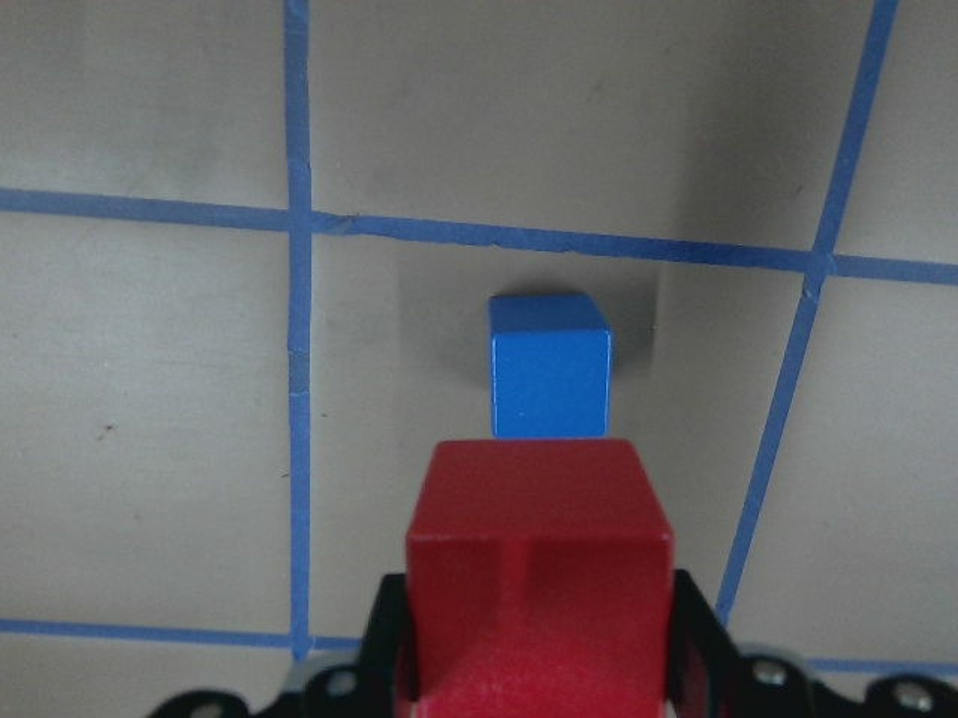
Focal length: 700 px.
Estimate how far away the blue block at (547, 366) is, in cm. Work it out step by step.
Physical size ≈ 4.8 cm
Opposite edges: (491, 366), (609, 366)
Size in the image = 609 − 491 = 118 px
Distance = focal length × physical size ÷ size in the image = 700 × 4.8 ÷ 118 = 28.5 cm
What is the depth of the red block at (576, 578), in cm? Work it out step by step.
Physical size ≈ 4.9 cm
Opposite edges: (407, 578), (671, 578)
Size in the image = 671 − 407 = 264 px
Distance = focal length × physical size ÷ size in the image = 700 × 4.9 ÷ 264 = 13.0 cm
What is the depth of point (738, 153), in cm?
29.9
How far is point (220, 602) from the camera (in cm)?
38.0
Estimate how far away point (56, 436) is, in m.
0.339
